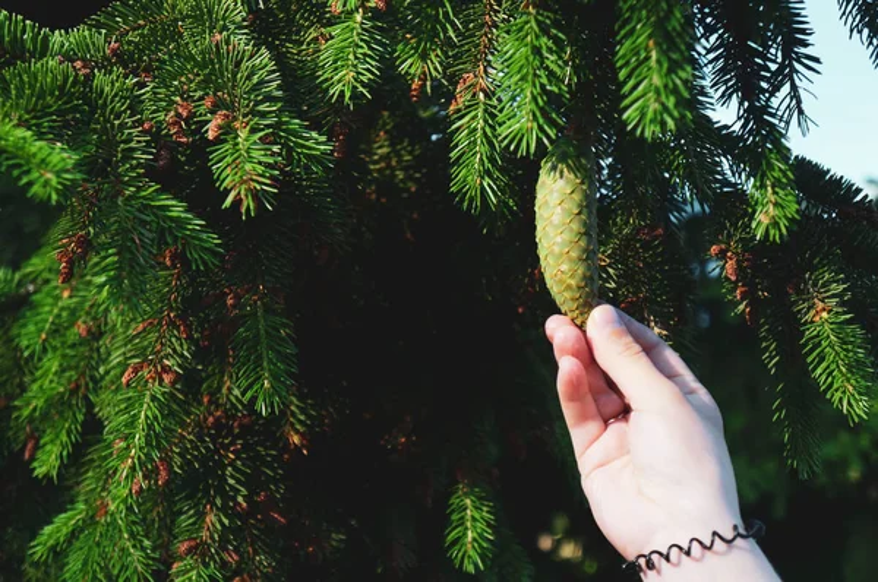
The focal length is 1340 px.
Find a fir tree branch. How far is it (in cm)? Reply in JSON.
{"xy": [834, 344], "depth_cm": 75.3}
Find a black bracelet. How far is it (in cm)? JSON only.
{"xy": [687, 550], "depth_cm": 73.1}
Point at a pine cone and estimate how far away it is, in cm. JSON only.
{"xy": [568, 228], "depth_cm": 69.0}
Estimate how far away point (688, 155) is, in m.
0.742
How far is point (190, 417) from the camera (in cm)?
80.9
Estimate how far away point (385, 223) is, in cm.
93.5
